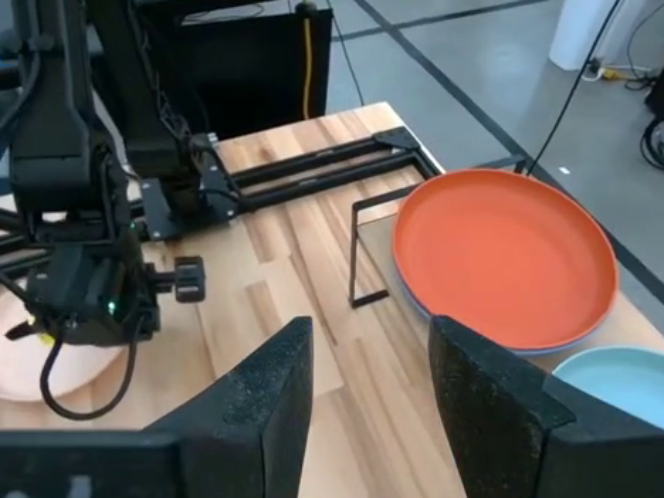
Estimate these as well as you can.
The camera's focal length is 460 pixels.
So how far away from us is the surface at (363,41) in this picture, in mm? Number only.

2863

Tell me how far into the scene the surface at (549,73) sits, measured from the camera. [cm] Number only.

262.8

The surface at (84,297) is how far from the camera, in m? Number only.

0.348

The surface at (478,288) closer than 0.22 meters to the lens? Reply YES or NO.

NO.

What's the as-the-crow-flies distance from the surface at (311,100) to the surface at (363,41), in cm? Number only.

146.1

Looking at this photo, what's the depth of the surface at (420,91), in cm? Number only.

250.2

